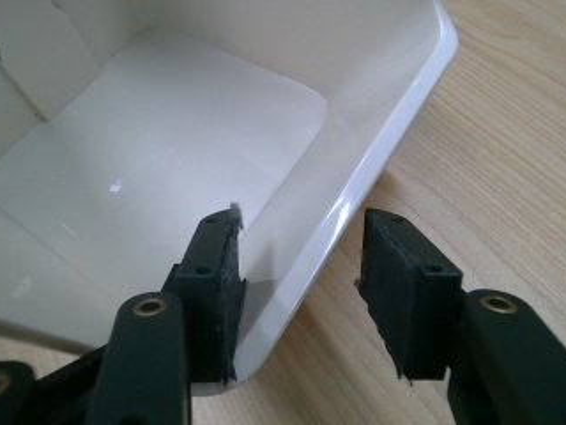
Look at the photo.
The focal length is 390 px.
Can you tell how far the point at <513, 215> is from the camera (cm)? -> 15.3
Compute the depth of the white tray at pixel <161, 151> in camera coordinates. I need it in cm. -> 17.9
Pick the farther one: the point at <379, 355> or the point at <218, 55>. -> point at <218, 55>
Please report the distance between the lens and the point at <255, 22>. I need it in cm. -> 17.9
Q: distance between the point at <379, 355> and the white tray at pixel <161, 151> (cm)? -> 12.7
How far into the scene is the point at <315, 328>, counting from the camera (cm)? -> 13.7
